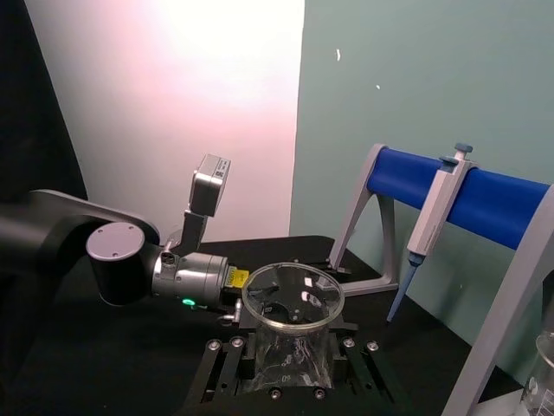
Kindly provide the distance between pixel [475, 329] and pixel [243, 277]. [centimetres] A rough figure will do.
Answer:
37 cm
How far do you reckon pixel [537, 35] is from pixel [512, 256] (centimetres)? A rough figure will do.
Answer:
27 cm
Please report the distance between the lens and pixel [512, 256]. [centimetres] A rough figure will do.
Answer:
44 cm
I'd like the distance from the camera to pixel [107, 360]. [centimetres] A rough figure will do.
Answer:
43 cm
